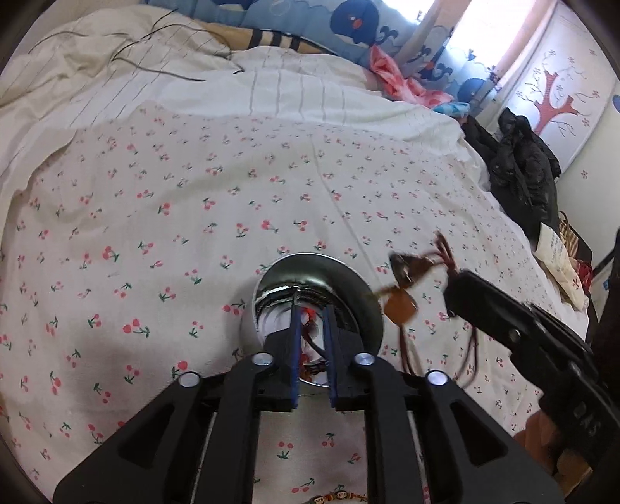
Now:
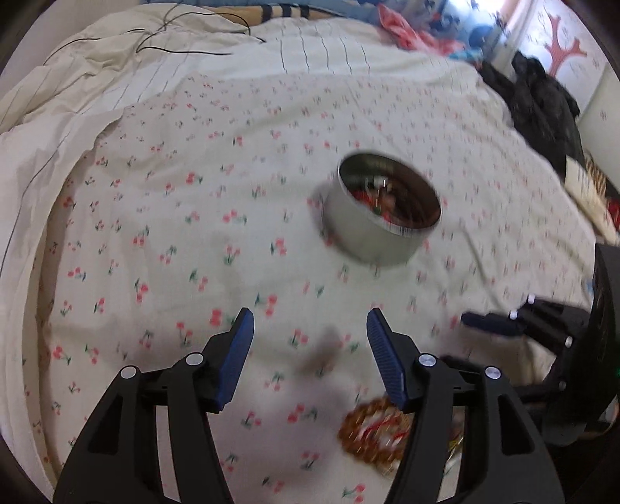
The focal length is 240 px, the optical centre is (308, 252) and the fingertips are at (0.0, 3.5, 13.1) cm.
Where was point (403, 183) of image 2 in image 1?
[344, 291]
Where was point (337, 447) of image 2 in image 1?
out of view
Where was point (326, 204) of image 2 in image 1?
[245, 314]
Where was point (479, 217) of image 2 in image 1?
[435, 322]
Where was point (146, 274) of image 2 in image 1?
[57, 368]
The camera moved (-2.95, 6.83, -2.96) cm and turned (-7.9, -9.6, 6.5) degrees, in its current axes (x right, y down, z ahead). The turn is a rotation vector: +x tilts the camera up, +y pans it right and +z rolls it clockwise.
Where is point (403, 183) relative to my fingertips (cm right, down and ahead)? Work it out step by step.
Match in image 1: (344, 291)
Lens distortion: too large to triangulate
Depth: about 21.4 cm
Right of the camera: about 9.3 cm
Down from the camera: about -6.8 cm
Offset = (right, down, depth) - fingertips = (9.3, -6.8, 21.4) - (0.0, 3.5, 13.1) = (9.3, -10.3, 8.3) cm
Between the fingers? no
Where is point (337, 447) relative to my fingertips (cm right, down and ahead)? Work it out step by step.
Match in image 1: out of view, so can't triangulate
Depth: about 11.2 cm
Right of the camera: about 1.8 cm
Down from the camera: about 12.1 cm
Offset = (right, down, depth) - fingertips = (1.8, 12.1, 11.2) - (0.0, 3.5, 13.1) = (1.8, 8.6, -1.9) cm
Between the fingers? no
